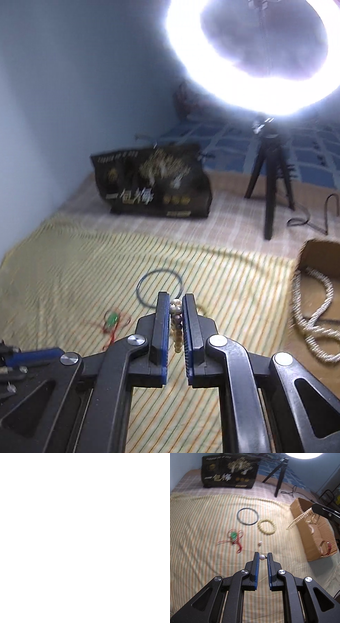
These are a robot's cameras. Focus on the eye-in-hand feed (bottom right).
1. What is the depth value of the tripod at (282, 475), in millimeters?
roughly 309 millimeters
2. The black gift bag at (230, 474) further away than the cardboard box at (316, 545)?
yes
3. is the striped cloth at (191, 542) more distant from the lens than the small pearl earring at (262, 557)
yes
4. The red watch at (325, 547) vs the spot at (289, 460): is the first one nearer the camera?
yes
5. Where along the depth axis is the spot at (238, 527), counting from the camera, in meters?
roughly 0.250 meters
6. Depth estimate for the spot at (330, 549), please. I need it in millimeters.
roughly 236 millimeters
